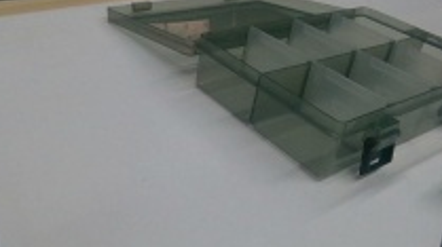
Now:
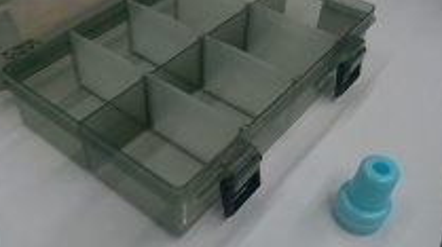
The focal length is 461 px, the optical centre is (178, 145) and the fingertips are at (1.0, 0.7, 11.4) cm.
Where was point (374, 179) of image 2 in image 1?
out of view
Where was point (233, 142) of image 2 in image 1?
[382, 109]
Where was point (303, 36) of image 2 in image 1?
[438, 67]
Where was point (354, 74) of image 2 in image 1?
out of view
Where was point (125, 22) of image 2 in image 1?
[286, 36]
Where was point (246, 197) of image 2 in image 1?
[377, 167]
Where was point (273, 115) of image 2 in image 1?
[412, 106]
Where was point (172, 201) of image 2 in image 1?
[331, 137]
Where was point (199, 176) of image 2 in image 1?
[358, 121]
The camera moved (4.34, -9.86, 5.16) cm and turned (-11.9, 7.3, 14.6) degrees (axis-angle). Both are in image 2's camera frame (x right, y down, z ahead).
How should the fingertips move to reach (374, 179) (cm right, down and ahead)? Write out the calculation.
In image 1: out of view, so can't triangulate
Estimated depth: about 20.5 cm
Right of the camera = (x - centre x) * depth / focal length = (374 - 178) * 20.5 / 461 = 8.7 cm
Down from the camera = (y - centre y) * depth / focal length = (179 - 145) * 20.5 / 461 = 1.5 cm
From the fingertips = (right, down, depth) - fingertips = (8.7, 1.5, 20.5) - (1.0, 0.7, 11.4) = (7.7, 0.8, 9.1) cm
Is that point where the fingertips would close? no
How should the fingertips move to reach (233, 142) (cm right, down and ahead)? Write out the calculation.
In image 1: (382, 109)
Lens distortion: small
Without the rotation = (382, 109) rotated by (11.9, -7.3, -14.6) degrees = (296, -30)
Shift in y = -30 - 142 = -172 px
Pixels from centre = -30 - 145 = -175 px
Depth = (focal length * move down - pixels from centre * move ahead) / shift = (461 * (-9.86) - (-175) * 5.16) / (-172) = (-4545.46 - (-903)) / (-172) = -3642.46 / (-172) = 21.2 cm
Right of the camera = (x - centre x) * depth / focal length = (233 - 178) * 21.2 / 461 = 2.5 cm
Down from the camera = (y - centre y) * depth / focal length = (142 - 145) * 21.2 / 461 = -0.1 cm
From the fingertips = (right, down, depth) - fingertips = (2.5, -0.1, 21.2) - (1.0, 0.7, 11.4) = (1.5, -0.8, 9.8) cm
Is that point where the fingertips would close? no
